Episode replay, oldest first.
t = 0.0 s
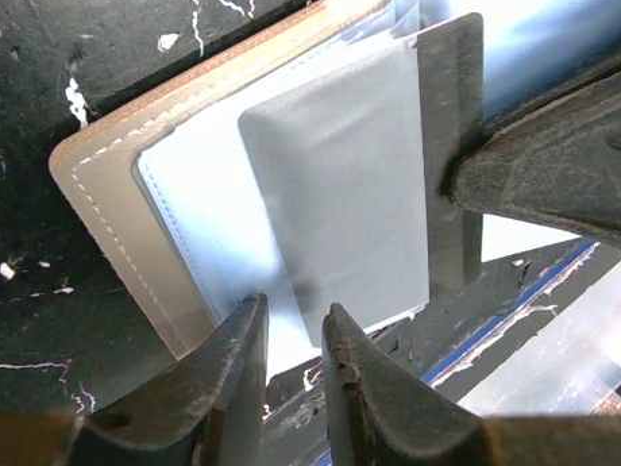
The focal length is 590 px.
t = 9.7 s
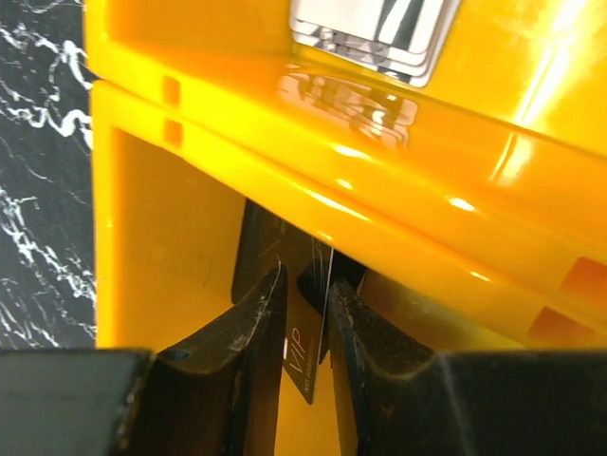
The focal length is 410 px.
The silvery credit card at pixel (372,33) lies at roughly 133 mm from the camera.
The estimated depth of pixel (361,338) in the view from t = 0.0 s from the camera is 112 mm.
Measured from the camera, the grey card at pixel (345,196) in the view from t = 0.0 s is 133 mm away.
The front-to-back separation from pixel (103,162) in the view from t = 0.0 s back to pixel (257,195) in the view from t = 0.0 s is 22 mm.
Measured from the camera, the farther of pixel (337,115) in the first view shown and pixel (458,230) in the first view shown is pixel (458,230) in the first view shown.
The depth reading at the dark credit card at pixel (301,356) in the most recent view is 154 mm.
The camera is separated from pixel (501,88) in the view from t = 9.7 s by 120 mm.
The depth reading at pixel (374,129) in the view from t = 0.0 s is 126 mm.
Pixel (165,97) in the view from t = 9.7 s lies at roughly 95 mm from the camera.
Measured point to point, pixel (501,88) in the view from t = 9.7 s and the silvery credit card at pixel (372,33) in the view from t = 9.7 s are 44 mm apart.
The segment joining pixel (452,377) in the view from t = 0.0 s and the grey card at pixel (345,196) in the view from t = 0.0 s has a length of 182 mm.
